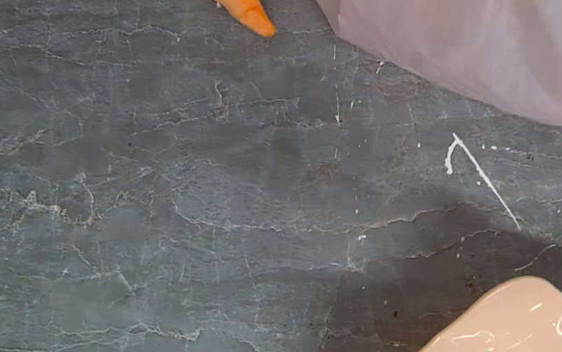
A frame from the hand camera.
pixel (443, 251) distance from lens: 0.269 m.
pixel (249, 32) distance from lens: 0.290 m.
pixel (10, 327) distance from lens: 0.261 m.
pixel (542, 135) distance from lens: 0.283 m.
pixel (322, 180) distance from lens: 0.275 m.
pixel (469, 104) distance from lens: 0.285 m.
